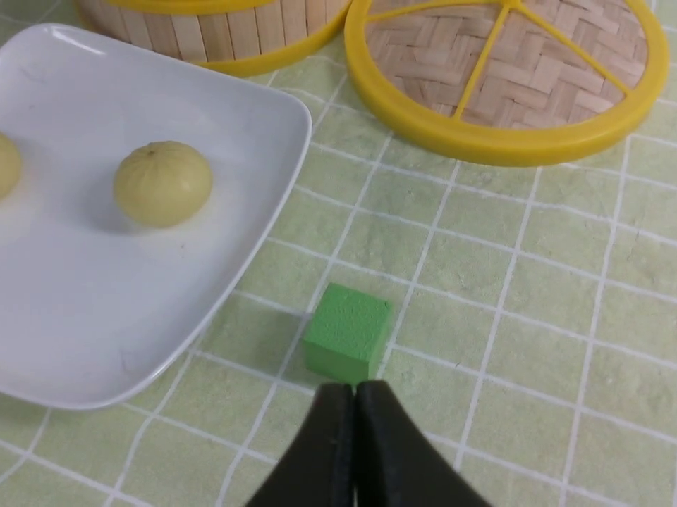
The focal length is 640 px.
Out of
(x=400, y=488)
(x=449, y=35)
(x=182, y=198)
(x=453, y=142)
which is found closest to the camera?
(x=400, y=488)

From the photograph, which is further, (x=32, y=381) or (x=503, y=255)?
(x=503, y=255)

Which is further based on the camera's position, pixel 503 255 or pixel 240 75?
pixel 240 75

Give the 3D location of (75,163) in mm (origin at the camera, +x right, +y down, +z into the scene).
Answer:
(-164, -56, 399)

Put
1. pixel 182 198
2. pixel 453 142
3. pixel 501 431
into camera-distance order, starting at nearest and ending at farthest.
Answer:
pixel 501 431
pixel 182 198
pixel 453 142

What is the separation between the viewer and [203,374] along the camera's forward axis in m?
0.328

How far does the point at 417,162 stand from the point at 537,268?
0.105 metres

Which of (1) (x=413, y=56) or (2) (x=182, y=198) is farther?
(1) (x=413, y=56)

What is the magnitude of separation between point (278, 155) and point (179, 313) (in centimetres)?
12.0

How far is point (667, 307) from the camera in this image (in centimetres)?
35.3

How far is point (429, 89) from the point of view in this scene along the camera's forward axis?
16.70 inches

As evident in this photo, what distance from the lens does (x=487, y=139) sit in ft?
1.332

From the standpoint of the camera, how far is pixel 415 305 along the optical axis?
353 millimetres

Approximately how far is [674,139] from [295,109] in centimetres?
24.9

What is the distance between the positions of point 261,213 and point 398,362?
0.392ft

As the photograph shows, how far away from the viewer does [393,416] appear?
9.9 centimetres

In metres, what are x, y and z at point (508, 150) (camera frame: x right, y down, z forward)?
(0.106, -0.065, 0.404)

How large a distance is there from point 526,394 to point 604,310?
70mm

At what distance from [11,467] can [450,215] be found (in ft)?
0.887

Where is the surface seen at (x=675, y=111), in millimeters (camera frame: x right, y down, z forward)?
(228, -96, 443)

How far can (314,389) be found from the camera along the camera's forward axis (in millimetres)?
324

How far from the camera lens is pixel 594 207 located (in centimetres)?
39.2

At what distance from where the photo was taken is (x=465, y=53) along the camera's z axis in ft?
1.416
